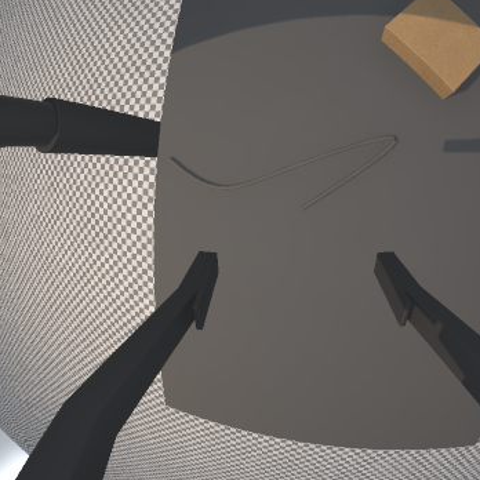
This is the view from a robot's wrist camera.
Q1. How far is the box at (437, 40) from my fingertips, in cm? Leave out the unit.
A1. 26.2

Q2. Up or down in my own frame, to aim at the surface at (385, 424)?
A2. down

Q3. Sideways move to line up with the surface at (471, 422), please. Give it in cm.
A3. 27.5 right

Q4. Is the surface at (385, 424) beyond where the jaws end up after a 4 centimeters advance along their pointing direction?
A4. yes

